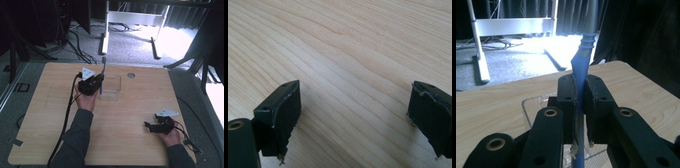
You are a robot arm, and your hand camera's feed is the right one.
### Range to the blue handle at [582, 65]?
Maybe 0.09 meters.

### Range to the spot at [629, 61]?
Maybe 1.54 meters.

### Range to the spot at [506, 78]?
Maybe 1.40 meters.

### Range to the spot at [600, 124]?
Maybe 0.08 meters.

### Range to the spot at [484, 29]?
Maybe 1.41 meters.

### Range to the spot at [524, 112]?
Maybe 0.19 meters.

